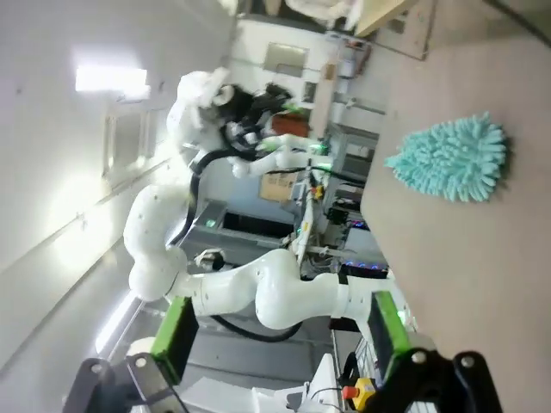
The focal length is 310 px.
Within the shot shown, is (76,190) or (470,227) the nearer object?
(470,227)

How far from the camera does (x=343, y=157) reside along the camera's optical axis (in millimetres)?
1983

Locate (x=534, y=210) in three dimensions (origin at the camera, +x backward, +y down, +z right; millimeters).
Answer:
(-244, -2, 270)

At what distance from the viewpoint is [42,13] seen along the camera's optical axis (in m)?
1.145

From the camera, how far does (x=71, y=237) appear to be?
202.1cm

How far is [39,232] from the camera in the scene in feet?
5.339

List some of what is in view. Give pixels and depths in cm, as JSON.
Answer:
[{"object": "duster", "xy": [452, 158], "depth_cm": 33.5}]

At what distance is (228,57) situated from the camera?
16.885 ft

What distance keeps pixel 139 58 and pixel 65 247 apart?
5.892 ft

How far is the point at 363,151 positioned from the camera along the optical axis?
239.9cm

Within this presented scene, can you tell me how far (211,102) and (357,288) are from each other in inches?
21.68

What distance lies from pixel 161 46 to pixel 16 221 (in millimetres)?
2282

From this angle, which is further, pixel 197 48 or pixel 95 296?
pixel 197 48

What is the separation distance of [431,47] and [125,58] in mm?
2535

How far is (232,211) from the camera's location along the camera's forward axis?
586.2 cm

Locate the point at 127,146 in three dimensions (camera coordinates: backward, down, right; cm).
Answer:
(-268.7, -62.5, -140.8)

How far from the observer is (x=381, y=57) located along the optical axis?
3609mm

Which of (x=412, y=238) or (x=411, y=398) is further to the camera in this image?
(x=412, y=238)
